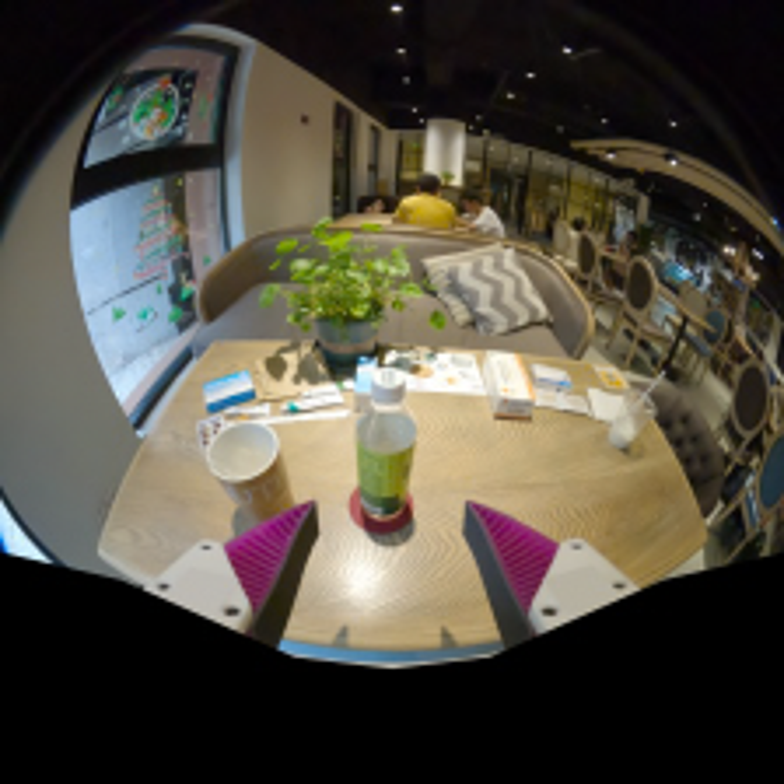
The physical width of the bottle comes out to 55 mm.
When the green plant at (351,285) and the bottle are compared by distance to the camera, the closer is the bottle.
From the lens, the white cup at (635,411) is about 439 mm away.
